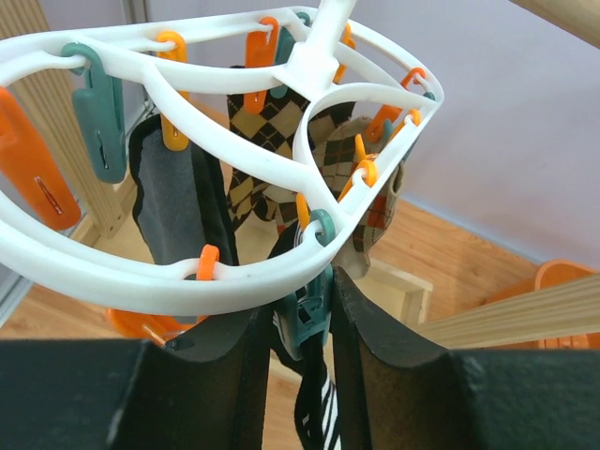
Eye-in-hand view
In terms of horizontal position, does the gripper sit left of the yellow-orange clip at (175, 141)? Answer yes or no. No.
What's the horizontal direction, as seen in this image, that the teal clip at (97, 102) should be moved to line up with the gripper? Right.
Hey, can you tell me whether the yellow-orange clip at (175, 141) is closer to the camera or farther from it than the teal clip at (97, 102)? Farther.
